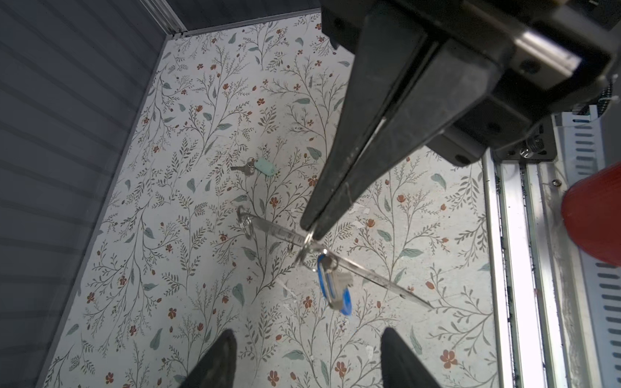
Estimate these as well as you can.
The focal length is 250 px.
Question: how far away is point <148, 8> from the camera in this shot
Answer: approx. 64.7 cm

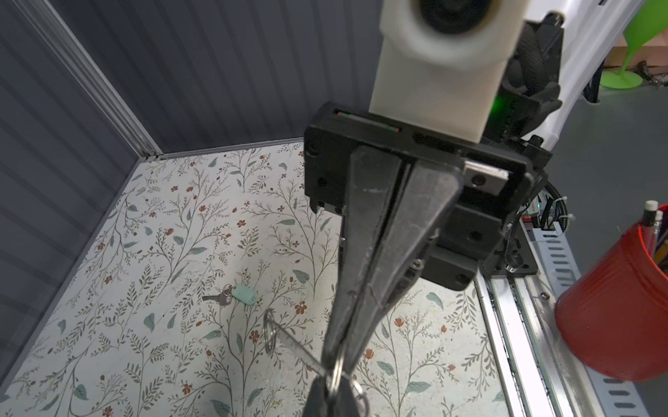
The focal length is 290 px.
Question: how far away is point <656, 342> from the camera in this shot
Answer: approx. 25.3 cm

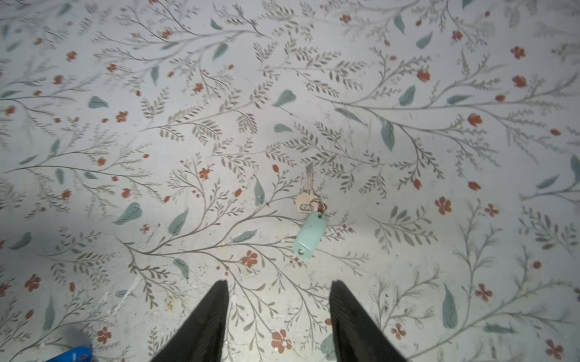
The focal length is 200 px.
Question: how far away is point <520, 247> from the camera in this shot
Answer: approx. 19.8 cm

